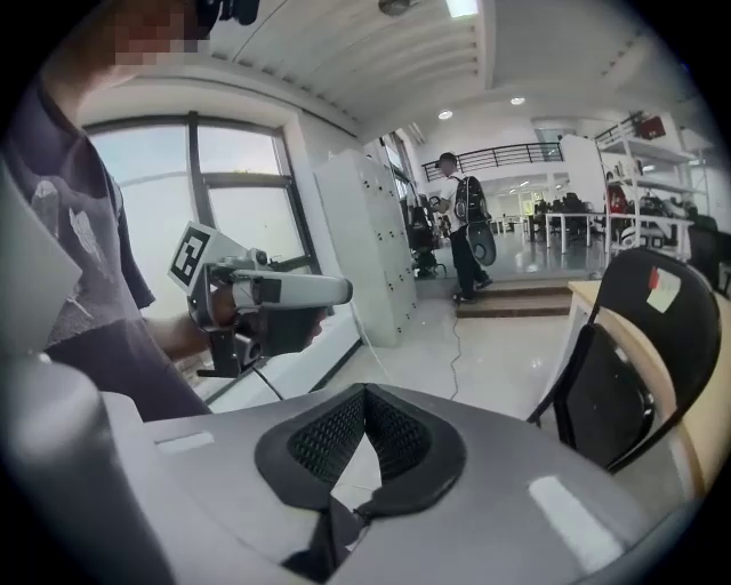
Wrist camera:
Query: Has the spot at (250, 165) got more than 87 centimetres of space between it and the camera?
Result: yes
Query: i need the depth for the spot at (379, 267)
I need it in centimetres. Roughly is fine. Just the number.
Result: 145
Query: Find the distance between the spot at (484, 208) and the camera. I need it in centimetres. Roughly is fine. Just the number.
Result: 147
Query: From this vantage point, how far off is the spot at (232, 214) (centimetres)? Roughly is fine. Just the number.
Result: 107
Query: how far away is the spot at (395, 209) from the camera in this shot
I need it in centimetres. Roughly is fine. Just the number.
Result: 185
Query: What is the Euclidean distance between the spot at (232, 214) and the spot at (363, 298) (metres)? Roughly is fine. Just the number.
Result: 1.33
